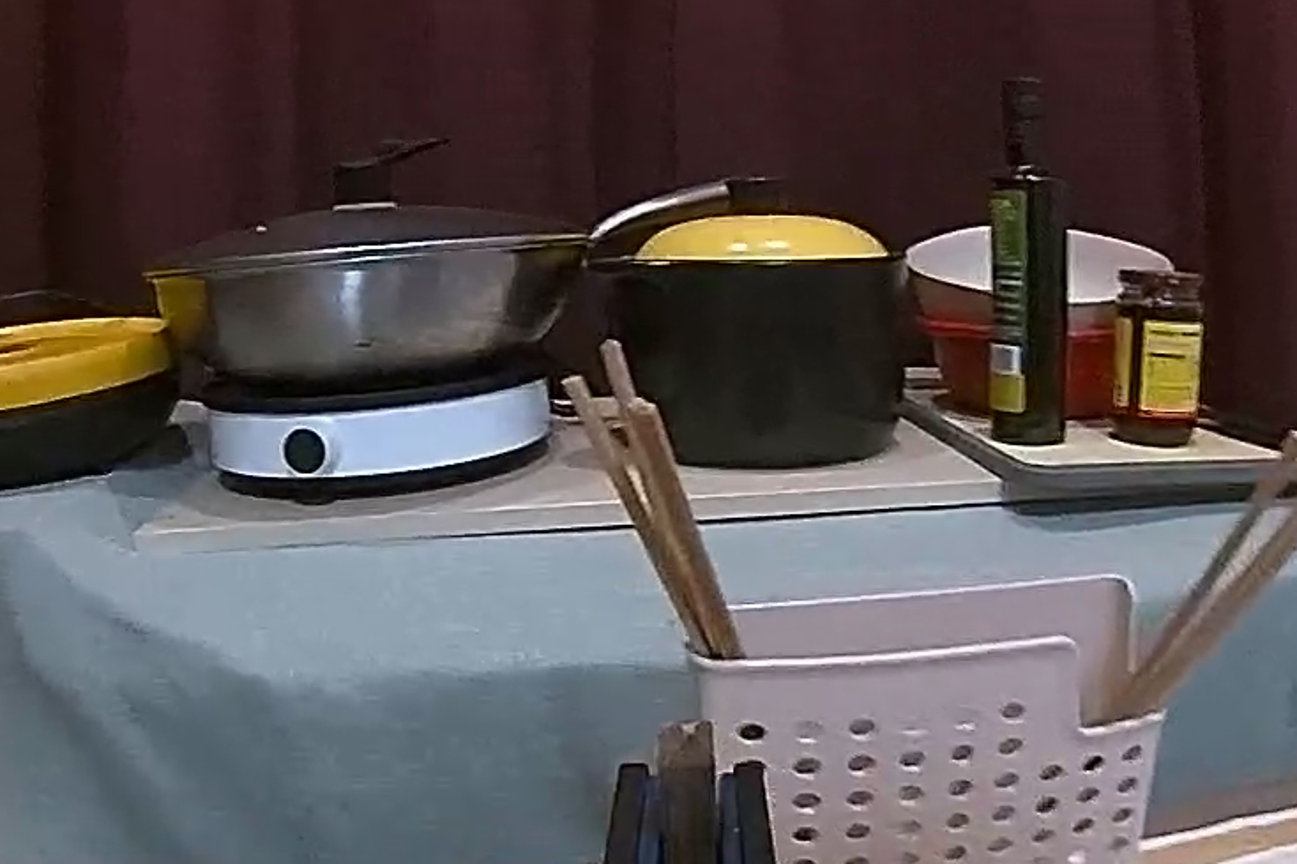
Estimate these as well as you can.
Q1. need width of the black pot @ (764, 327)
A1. 20.4 cm

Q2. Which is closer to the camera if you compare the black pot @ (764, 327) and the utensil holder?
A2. The utensil holder

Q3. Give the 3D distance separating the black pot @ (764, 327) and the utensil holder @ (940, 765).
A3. 42.5 cm

